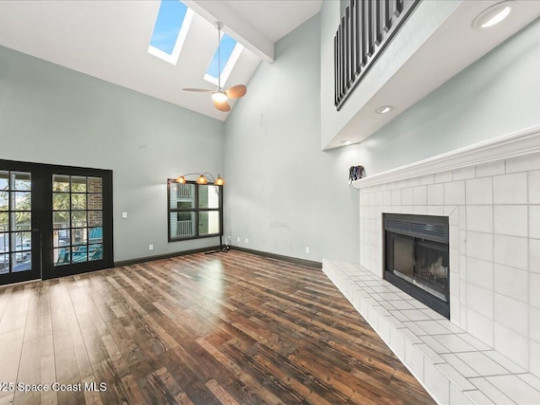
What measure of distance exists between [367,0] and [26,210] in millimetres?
6111

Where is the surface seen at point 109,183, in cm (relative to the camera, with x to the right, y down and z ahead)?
(-349, -42, 490)

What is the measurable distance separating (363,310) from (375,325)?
0.29 m

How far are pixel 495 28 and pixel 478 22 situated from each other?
178mm

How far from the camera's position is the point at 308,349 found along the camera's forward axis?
1.89 meters

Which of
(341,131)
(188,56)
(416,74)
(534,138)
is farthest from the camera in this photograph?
(188,56)

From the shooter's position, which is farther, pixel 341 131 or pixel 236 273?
pixel 236 273

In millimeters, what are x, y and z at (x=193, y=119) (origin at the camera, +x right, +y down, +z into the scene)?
(-2154, -2351, 6213)

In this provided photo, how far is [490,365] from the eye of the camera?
4.20ft

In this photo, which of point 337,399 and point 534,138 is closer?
point 534,138

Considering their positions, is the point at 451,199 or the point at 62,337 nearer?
the point at 451,199

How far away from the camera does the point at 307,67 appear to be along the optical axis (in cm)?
444

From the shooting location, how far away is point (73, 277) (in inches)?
171

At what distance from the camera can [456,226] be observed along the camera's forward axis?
172 cm

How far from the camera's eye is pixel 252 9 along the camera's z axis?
4.30 metres

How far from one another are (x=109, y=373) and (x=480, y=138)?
11.1 feet

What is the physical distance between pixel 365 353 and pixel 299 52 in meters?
5.38

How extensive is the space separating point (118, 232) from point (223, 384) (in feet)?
15.1

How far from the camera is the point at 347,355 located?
1796mm

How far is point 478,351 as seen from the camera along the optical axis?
1407mm

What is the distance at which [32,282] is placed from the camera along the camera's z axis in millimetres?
4093

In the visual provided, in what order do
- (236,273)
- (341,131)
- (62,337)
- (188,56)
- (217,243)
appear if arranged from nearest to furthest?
(62,337) < (341,131) < (236,273) < (188,56) < (217,243)

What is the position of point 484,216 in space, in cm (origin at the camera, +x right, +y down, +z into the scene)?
(160, 11, 149)
